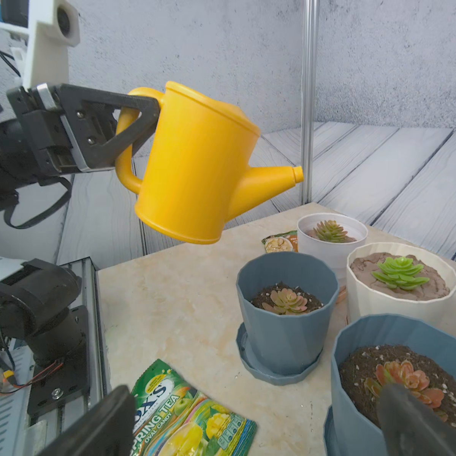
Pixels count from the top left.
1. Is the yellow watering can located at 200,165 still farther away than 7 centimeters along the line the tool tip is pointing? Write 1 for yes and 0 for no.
1
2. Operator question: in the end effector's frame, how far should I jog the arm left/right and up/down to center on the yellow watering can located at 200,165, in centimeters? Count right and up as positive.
[-5.4, +4.4]
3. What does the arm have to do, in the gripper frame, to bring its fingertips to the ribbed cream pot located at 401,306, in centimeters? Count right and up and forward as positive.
[+16.4, -10.7, +17.5]
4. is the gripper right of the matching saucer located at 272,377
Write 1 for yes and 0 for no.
0
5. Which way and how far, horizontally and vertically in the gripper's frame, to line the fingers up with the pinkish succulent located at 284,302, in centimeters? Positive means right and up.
[+3.3, -14.3]
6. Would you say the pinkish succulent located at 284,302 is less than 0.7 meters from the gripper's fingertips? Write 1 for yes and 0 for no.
1
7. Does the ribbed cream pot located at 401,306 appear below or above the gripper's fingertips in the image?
above
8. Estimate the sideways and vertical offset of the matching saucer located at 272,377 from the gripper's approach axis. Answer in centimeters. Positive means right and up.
[+1.6, -22.0]
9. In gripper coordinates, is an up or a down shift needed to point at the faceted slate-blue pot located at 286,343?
down
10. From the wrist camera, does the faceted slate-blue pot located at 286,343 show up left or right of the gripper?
right
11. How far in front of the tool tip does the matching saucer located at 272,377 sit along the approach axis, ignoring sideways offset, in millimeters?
173
